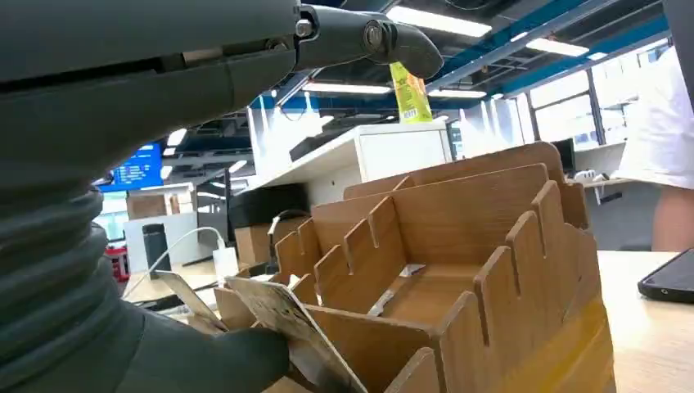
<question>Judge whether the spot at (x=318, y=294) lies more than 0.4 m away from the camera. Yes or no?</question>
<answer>No</answer>
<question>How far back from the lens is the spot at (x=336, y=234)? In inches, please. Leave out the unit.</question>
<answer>12.3</answer>
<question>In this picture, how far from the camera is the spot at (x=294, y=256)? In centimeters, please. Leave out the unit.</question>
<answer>31.6</answer>
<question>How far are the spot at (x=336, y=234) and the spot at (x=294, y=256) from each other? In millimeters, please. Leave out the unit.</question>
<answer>43</answer>
